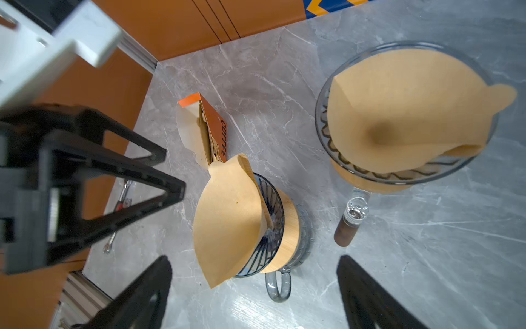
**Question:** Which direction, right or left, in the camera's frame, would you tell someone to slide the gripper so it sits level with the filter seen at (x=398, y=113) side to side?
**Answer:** Right

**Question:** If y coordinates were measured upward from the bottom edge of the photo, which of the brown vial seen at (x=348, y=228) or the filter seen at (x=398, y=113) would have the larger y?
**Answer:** The filter

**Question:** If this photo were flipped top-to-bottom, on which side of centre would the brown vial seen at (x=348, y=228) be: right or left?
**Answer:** Right

